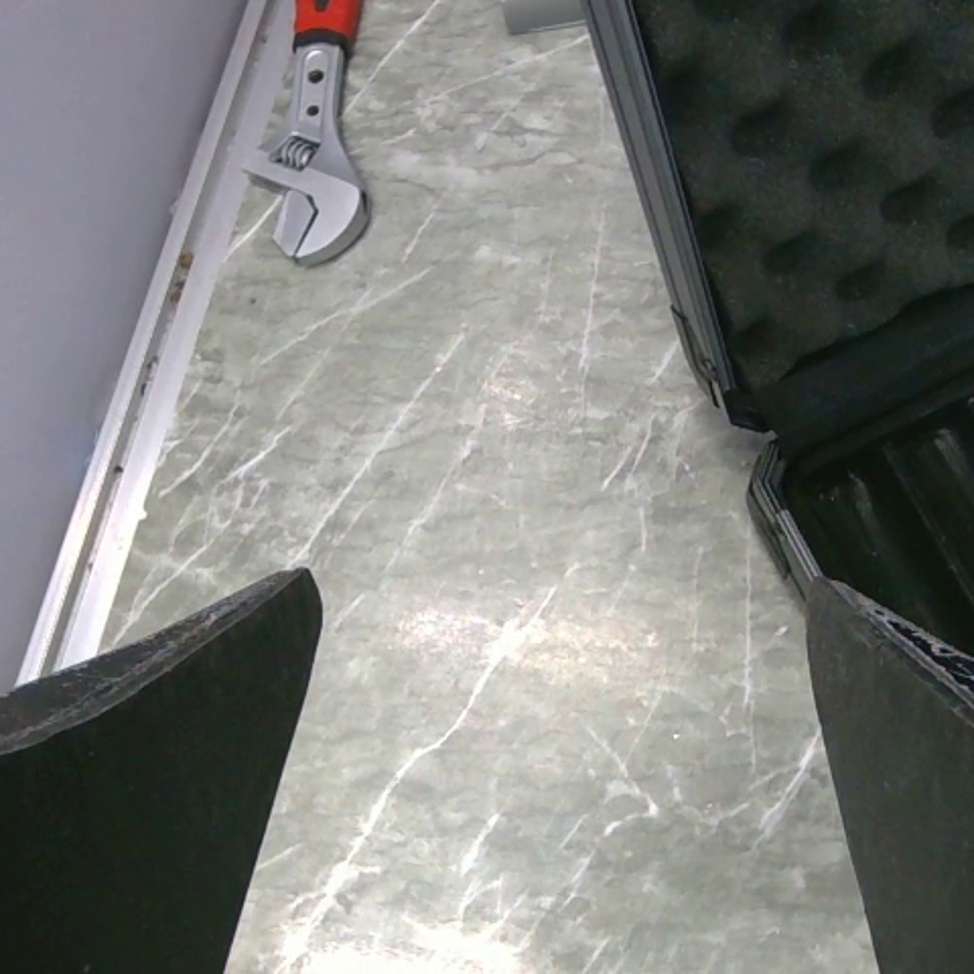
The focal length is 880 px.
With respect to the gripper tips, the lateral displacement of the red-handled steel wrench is fifteen centimetres left.
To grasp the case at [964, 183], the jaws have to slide right.
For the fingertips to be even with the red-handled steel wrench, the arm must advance thirty-three centimetres.
